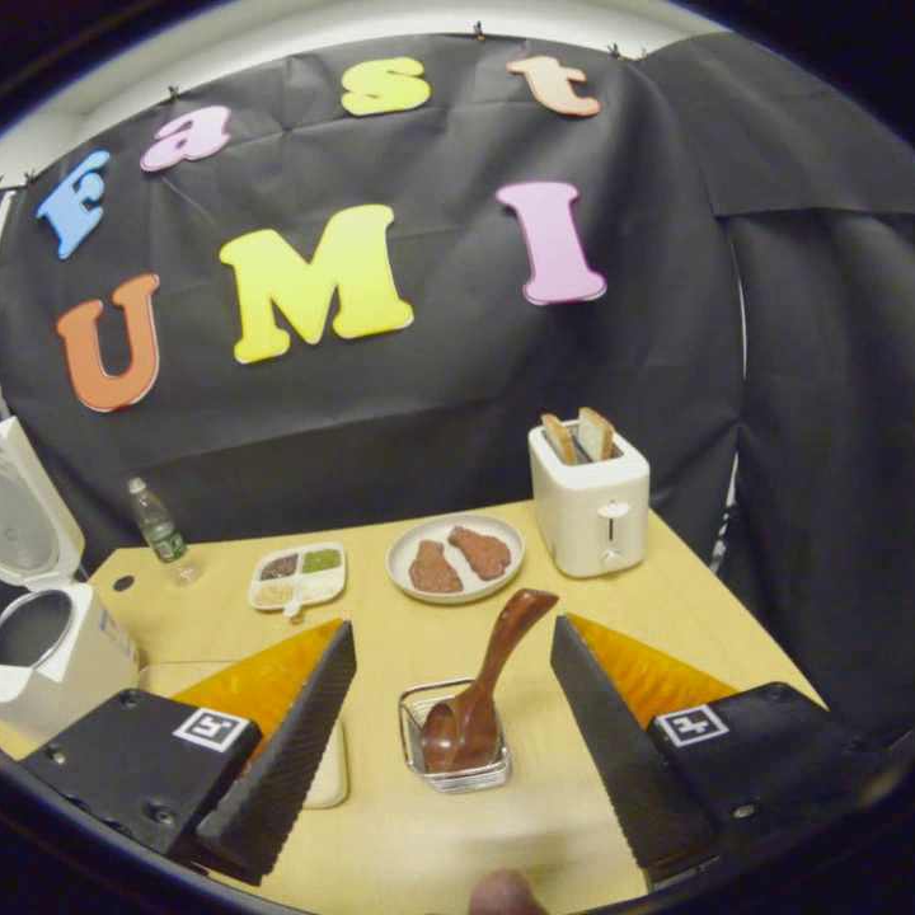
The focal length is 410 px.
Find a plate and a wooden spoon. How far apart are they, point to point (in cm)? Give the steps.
Plate: pixel (487, 525), depth ≈ 65.7 cm
Wooden spoon: pixel (459, 728), depth ≈ 24.6 cm
Offset across the image ≈ 12.5 cm
Depth offset = 65.7 - 24.6 = 41.1 cm
Straight-line distance = sqrt(offset across the image^2 + depth offset^2) = sqrt(12.5^2 + 41.1^2) = 43.0 cm
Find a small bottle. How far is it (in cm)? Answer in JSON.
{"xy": [154, 519], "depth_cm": 57.4}
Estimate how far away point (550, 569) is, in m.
0.56
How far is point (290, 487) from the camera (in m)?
0.81
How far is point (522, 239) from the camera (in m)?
0.69
